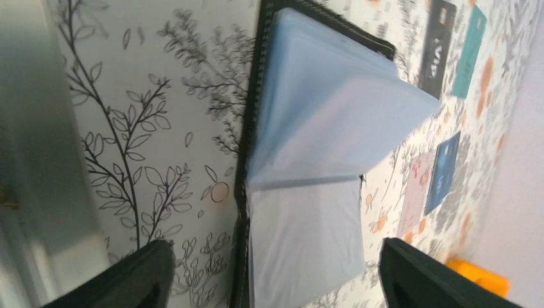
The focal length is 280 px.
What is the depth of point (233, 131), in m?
0.12
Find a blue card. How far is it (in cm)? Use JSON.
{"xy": [446, 152], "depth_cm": 30.6}
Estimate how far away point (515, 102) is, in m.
0.52
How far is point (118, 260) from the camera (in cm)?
9.6
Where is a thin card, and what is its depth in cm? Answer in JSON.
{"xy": [422, 163], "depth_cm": 26.7}
